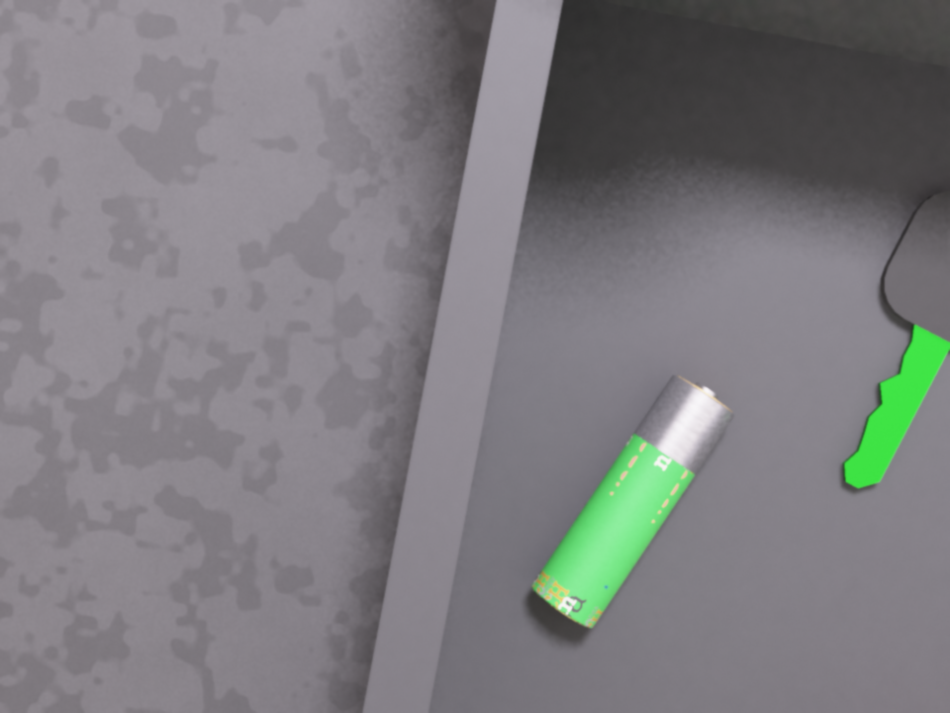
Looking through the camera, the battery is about 33 cm away.
